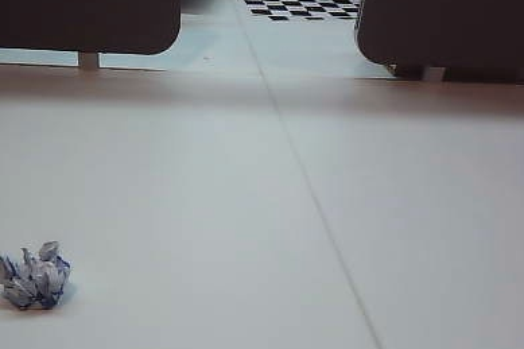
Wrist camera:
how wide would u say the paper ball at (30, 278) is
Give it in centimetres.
3.9 cm
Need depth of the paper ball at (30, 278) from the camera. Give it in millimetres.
337 mm
